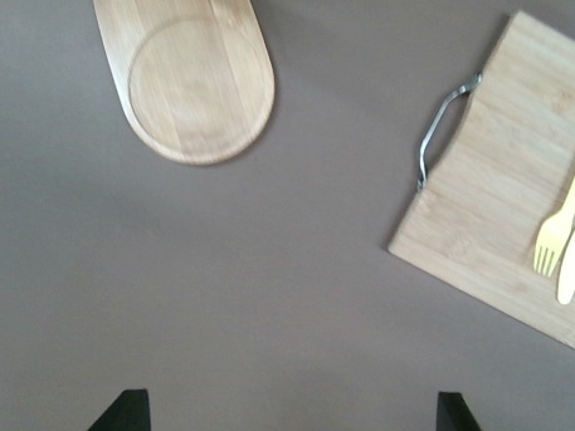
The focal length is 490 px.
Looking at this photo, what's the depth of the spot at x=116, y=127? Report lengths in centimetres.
45.8cm.
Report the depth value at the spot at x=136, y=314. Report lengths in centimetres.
46.2cm.
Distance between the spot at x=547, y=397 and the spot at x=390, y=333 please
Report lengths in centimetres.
16.4cm.
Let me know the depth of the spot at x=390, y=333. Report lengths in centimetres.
44.7cm.
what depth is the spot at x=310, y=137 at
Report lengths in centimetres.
44.6cm.
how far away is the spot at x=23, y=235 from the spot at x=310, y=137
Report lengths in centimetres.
28.0cm.
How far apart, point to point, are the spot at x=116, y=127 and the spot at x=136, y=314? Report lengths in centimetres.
17.3cm.
